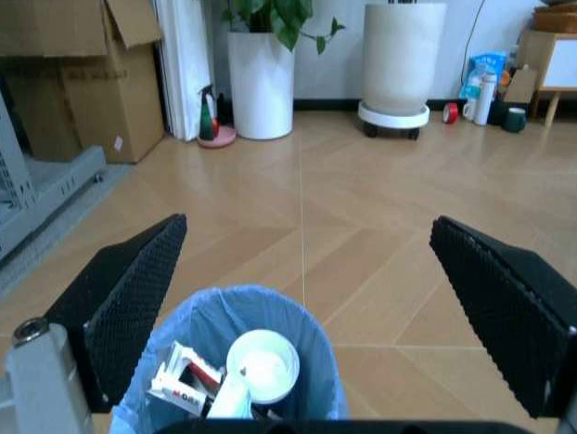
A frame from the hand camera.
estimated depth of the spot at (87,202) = 46.3in.
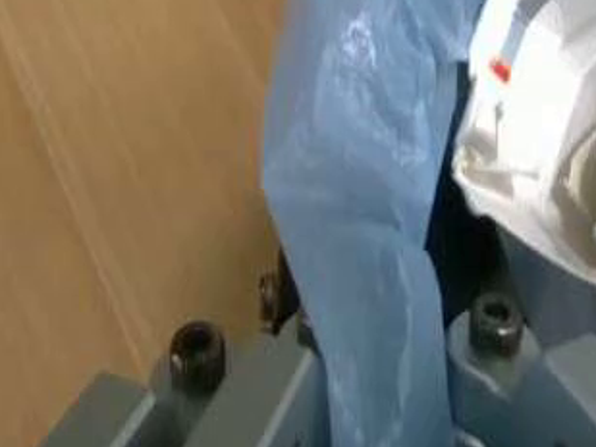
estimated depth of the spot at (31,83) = 18.0in.
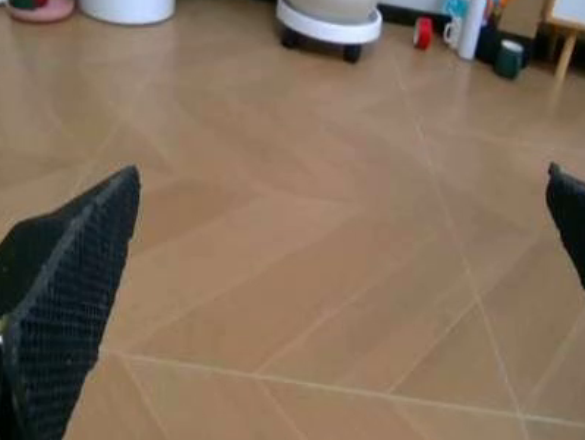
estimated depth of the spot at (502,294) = 37.1in.
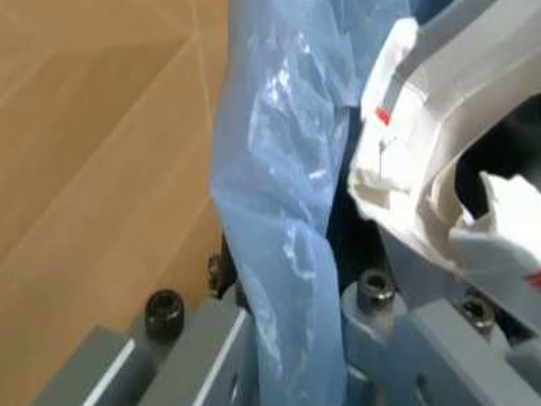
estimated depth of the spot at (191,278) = 19.4in.
